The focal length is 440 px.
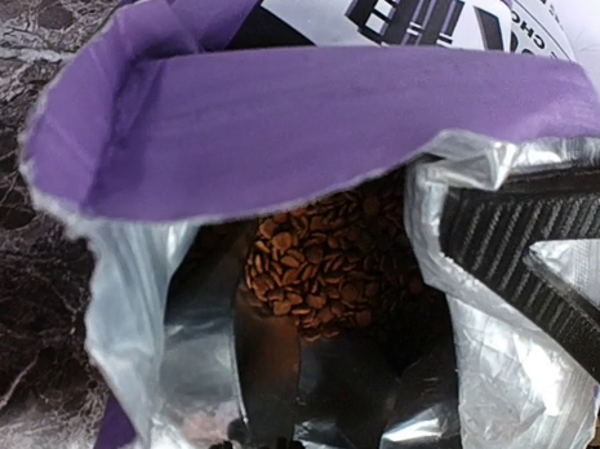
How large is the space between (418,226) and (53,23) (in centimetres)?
16.1

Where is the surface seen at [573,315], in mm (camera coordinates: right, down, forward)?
(58, 19, 80)

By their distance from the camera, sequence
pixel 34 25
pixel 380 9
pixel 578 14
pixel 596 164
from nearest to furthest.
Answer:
pixel 596 164 → pixel 380 9 → pixel 34 25 → pixel 578 14

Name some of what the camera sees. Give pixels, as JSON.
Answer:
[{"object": "pet food", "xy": [328, 262]}, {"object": "dark narrow strip", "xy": [266, 359]}, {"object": "purple bag", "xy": [360, 107]}]

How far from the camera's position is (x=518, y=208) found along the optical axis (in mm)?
74

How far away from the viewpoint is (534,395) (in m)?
0.107

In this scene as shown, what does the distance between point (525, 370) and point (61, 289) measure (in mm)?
152

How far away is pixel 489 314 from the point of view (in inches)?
3.87

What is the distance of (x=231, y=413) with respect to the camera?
0.090 metres

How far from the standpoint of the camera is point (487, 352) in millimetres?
108

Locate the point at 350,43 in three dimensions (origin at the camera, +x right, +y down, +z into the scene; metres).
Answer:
(0.012, -0.040, 0.093)

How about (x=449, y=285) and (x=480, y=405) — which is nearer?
(x=449, y=285)

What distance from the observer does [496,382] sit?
0.110 meters

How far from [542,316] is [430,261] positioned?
28mm

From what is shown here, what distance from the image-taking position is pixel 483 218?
0.078m

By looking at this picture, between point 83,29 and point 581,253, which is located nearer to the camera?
point 581,253

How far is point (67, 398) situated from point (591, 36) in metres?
0.653

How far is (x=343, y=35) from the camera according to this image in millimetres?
93
